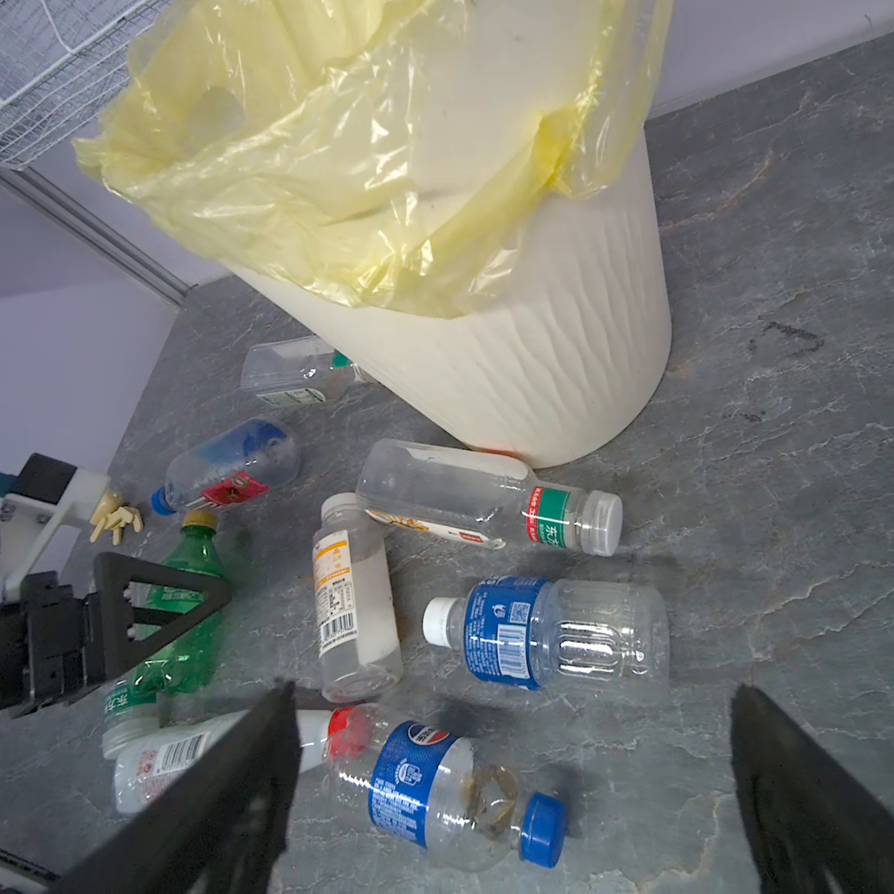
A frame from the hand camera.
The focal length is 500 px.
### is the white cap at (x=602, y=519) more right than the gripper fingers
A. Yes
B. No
A. Yes

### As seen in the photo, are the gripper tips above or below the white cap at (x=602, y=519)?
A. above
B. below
B. below

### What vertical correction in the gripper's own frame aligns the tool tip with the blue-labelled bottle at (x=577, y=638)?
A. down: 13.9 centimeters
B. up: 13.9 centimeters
A. down: 13.9 centimeters

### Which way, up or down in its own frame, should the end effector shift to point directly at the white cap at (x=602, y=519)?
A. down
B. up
A. down

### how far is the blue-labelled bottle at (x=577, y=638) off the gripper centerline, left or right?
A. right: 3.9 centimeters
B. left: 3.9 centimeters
A. right: 3.9 centimeters

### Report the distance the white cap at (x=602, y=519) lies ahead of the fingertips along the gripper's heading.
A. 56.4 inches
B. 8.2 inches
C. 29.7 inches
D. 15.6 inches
B. 8.2 inches

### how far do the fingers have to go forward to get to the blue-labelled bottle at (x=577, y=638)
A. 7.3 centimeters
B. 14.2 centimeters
B. 14.2 centimeters

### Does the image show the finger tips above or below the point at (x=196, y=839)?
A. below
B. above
B. above

